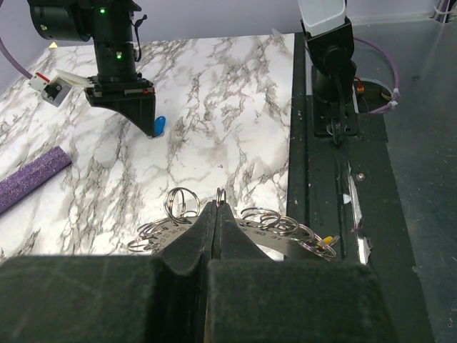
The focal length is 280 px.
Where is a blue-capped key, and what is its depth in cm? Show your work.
Pixel: (160, 126)
Edge pixels: (160, 116), (160, 136)
Apparent size = 136 - 116 = 20 px
True size ~ 3.9 cm
Distance from the camera = focal length * true size / apparent size = 280 * 3.9 / 20 = 54.6 cm
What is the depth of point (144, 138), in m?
0.522
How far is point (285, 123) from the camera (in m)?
0.495
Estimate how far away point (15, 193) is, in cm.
45.4
